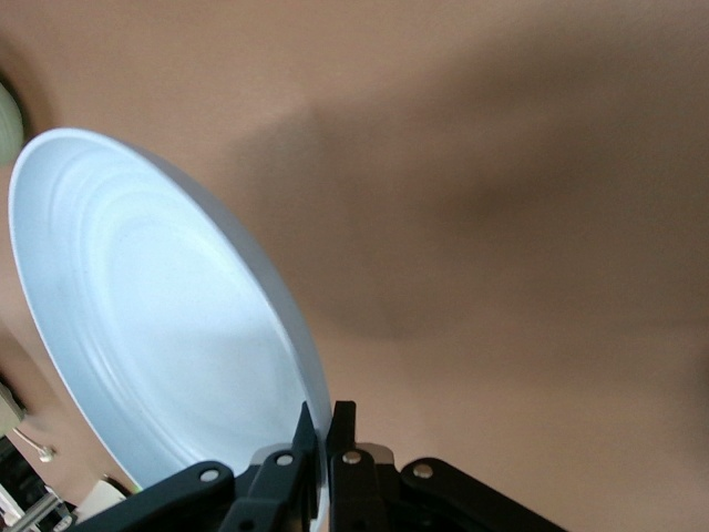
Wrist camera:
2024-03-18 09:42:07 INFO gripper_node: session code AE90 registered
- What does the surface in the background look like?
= A plain tan-brown surface
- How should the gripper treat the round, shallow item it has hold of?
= Keep a steady grip on its rim
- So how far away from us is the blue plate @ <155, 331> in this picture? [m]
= 0.22
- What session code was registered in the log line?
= The session code registered was AE90.
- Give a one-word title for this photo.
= Grasp
